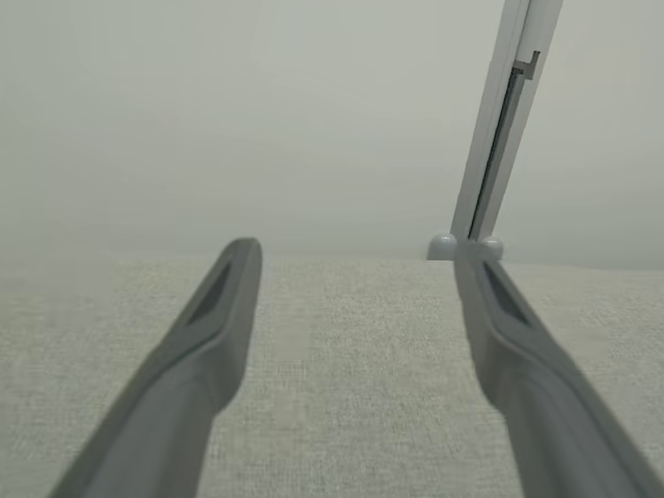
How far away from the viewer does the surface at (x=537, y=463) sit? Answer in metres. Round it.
Roughly 0.07 m from the viewpoint.

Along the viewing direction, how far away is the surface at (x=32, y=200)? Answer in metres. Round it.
Close to 0.68 m.

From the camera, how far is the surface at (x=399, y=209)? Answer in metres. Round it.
About 0.69 m from the camera.

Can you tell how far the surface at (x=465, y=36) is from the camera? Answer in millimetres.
Maybe 581 mm.

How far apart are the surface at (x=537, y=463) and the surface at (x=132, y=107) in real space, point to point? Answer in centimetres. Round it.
About 64 cm, straight-line.

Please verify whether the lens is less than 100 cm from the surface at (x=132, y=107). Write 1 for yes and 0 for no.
1

